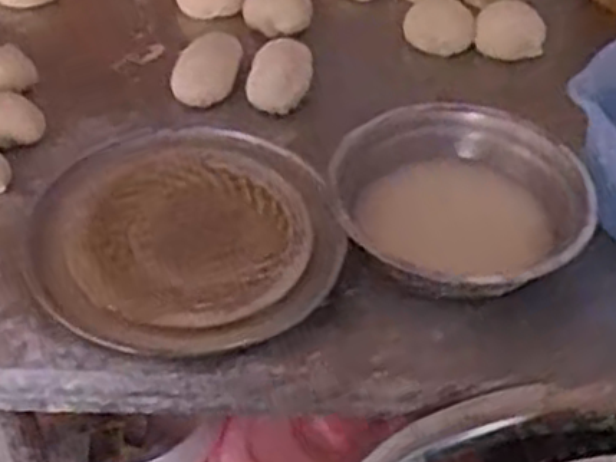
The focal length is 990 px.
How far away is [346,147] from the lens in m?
0.789

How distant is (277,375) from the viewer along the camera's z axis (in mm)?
682

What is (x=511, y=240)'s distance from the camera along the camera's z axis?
780 mm

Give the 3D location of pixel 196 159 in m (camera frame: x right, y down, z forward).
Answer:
(-0.090, -0.057, 0.793)

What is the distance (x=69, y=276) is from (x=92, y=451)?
62.5cm

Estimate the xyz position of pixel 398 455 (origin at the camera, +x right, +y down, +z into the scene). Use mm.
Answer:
(65, 161, 706)

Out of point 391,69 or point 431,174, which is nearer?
point 431,174

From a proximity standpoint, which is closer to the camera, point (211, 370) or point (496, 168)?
point (211, 370)

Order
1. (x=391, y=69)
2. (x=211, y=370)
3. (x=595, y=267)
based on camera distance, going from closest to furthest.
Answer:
(x=211, y=370) → (x=595, y=267) → (x=391, y=69)

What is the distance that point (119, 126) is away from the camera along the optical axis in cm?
82.0

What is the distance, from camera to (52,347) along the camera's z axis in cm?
67.4

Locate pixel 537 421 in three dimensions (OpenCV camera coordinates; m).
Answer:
(0.155, 0.128, 0.670)

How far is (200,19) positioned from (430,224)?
345mm

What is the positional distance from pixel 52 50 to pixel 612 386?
0.567 meters

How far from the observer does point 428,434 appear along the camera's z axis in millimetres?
695

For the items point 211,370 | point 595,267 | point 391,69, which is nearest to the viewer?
point 211,370

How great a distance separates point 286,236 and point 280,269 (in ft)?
0.109

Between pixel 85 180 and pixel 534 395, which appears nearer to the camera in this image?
pixel 534 395

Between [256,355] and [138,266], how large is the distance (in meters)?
0.114

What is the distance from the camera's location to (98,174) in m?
0.784

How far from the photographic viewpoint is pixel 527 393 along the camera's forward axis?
2.211 feet

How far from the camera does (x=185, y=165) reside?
0.787 meters

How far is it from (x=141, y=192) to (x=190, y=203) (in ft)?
0.132
